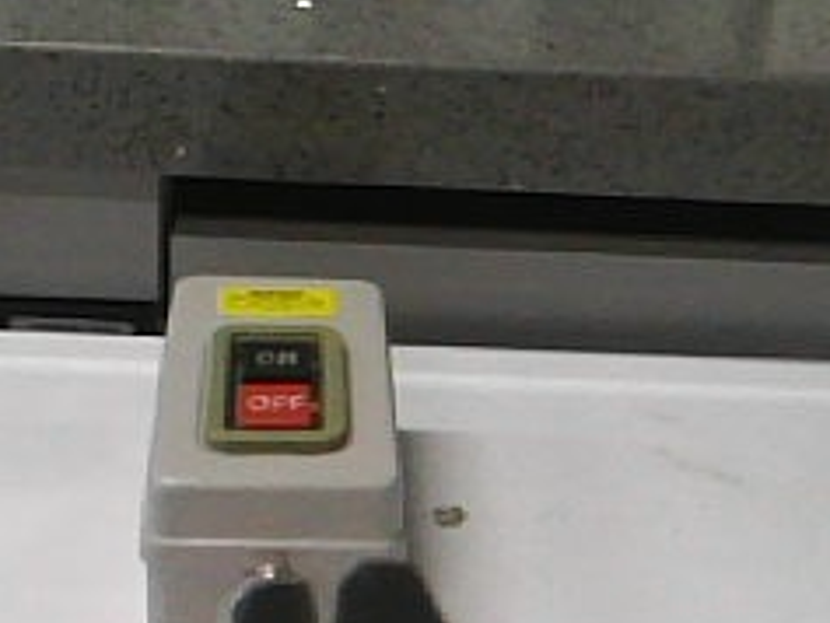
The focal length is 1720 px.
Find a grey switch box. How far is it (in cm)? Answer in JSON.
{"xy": [278, 435], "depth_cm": 39.1}
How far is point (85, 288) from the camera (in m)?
0.545
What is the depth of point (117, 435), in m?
0.488
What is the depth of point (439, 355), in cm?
53.9
